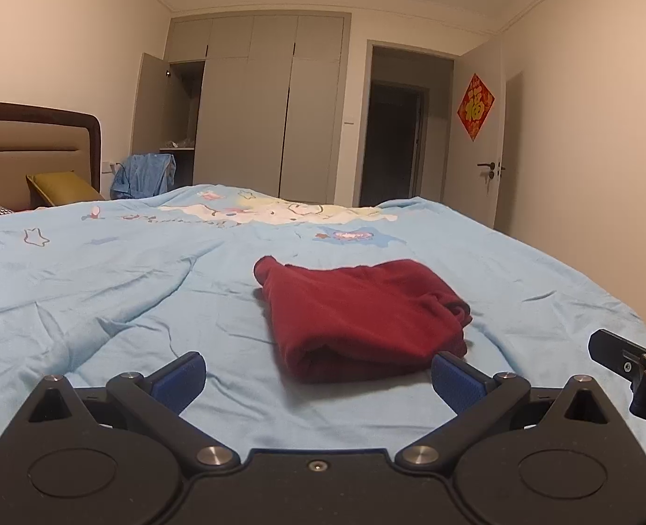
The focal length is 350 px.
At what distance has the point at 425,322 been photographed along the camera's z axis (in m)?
0.355

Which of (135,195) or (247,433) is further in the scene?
(135,195)

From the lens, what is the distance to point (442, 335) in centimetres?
32.6

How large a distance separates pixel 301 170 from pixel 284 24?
1.547m

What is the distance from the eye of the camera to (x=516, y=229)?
2.494m

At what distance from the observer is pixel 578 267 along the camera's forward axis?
1.739 metres

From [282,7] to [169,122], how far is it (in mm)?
1736

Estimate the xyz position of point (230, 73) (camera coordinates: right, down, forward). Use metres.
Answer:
(-0.918, -1.877, 3.028)

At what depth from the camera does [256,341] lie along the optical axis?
1.227 feet

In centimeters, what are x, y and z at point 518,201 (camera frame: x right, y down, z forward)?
(157.2, -50.1, 248.4)

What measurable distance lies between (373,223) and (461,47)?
279.2 centimetres

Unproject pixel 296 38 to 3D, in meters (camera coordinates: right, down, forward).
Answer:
(-0.262, -2.183, 2.912)

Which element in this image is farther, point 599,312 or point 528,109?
point 528,109

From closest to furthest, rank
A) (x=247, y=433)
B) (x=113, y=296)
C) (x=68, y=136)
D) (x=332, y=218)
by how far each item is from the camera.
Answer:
(x=247, y=433)
(x=113, y=296)
(x=332, y=218)
(x=68, y=136)

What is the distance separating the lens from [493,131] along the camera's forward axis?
7.357 ft

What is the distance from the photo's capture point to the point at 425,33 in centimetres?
281.2

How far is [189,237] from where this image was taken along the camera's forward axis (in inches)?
32.71

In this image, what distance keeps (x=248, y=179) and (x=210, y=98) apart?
0.946 meters

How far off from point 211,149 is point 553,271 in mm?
3185

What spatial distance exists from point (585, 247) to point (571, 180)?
1.542ft

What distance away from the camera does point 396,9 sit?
2767 mm

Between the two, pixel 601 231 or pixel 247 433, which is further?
pixel 601 231

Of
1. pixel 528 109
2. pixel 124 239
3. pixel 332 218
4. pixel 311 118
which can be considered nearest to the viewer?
pixel 124 239
